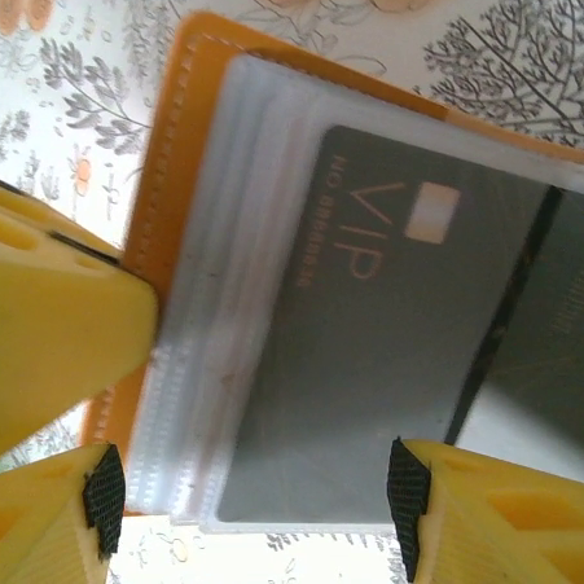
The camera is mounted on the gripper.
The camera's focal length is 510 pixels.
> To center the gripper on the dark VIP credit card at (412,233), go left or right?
Right
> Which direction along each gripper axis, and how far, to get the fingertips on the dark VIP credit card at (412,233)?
Right 2.9 cm, then up 3.9 cm, then forward 1.9 cm
